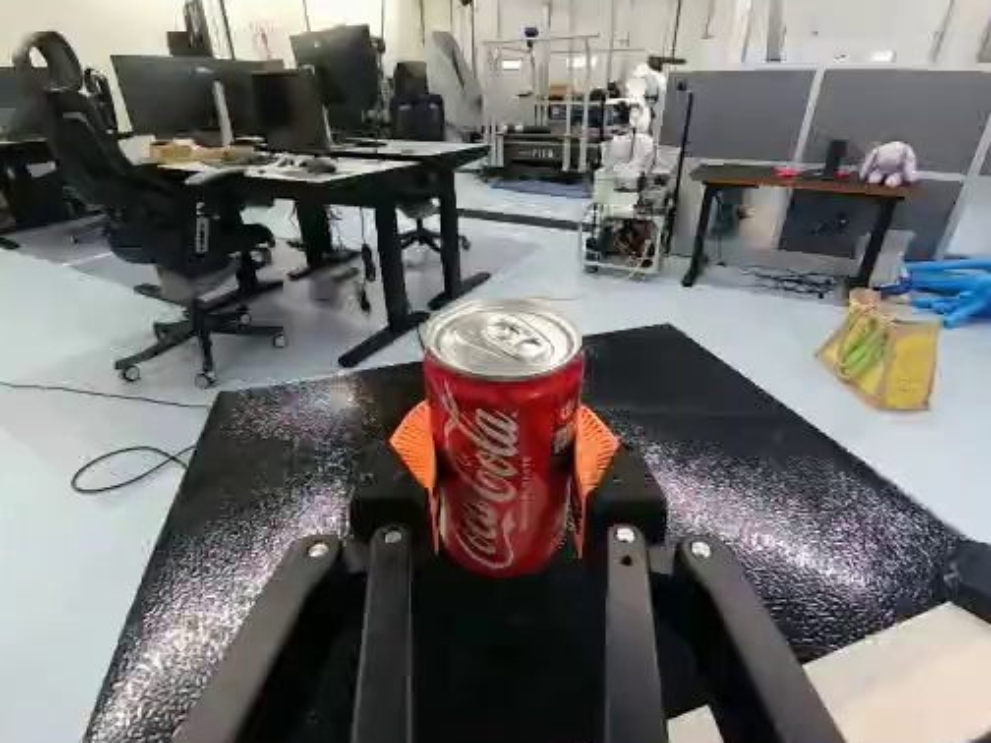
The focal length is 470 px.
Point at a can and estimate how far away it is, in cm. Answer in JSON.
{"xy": [502, 368], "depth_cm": 15.3}
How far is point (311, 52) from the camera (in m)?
2.032
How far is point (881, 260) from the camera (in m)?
2.722
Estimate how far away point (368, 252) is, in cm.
305.1
